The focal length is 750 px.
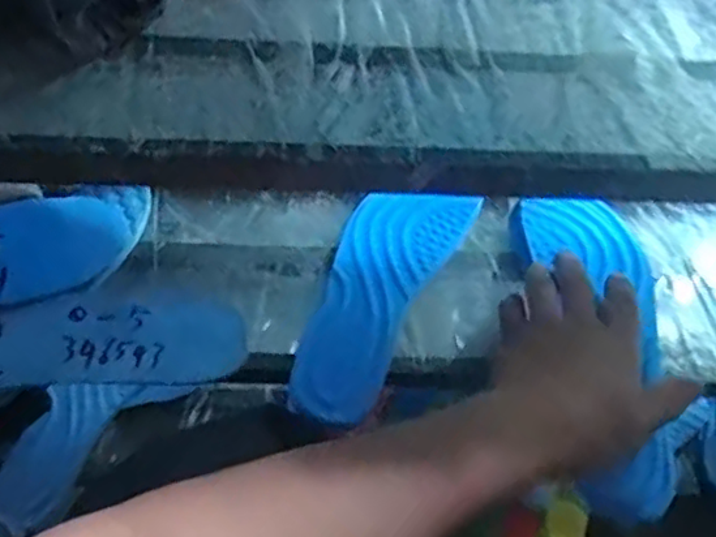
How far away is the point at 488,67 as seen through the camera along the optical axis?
1.356ft

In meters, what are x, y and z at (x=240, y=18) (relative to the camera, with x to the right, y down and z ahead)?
(-0.066, -0.140, 0.417)

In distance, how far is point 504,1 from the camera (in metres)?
0.446

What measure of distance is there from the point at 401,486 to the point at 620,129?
208mm

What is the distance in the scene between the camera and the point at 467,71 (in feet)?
1.348

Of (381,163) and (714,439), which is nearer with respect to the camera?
(381,163)

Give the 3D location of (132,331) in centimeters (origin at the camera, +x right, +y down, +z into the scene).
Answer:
(-15.5, 4.4, 50.7)

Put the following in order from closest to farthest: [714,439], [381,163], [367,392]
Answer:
[381,163] → [367,392] → [714,439]

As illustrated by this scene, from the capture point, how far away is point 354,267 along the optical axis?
0.547 metres

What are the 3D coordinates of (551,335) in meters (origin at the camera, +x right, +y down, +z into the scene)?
(0.116, 0.040, 0.456)

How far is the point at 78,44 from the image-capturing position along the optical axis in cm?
38.4

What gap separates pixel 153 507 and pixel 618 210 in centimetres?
43.7

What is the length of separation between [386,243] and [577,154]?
0.217m

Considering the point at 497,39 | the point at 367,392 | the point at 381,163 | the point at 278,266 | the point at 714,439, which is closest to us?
the point at 381,163

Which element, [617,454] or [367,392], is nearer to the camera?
[617,454]

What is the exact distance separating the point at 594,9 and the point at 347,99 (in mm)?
167

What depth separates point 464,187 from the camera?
0.369 meters

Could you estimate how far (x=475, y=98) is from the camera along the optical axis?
394mm

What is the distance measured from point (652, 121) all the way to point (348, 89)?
0.156 m

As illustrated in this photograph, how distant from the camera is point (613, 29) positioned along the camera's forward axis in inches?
17.21

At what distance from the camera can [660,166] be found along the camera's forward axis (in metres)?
0.364

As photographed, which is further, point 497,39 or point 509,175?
point 497,39

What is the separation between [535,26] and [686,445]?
0.440 m
